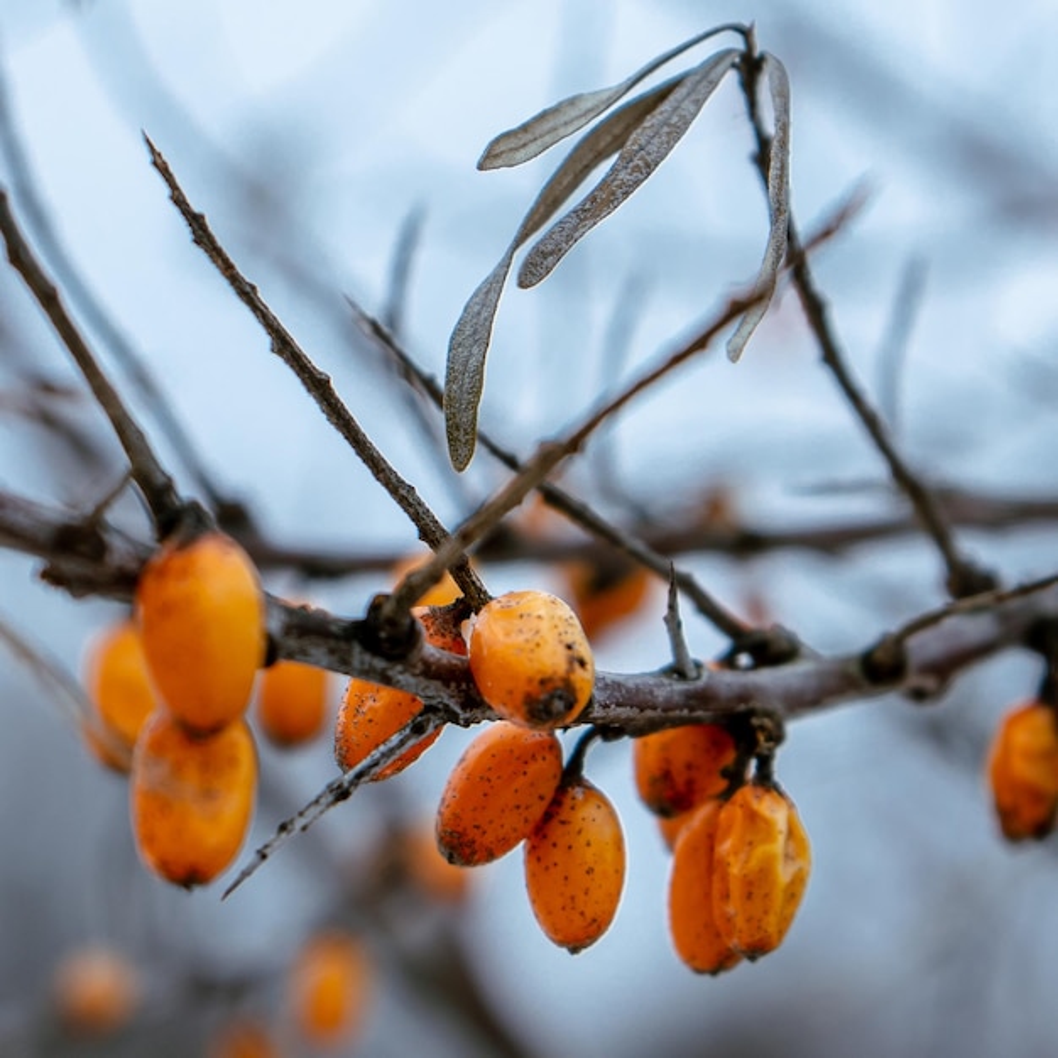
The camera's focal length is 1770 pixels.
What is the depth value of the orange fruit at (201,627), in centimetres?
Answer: About 9 cm.
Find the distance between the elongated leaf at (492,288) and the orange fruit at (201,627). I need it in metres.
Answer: About 0.03 m.
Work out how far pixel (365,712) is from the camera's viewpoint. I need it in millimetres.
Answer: About 100 mm.
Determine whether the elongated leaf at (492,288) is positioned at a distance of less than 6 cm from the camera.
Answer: No.
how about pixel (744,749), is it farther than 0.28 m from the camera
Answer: No.
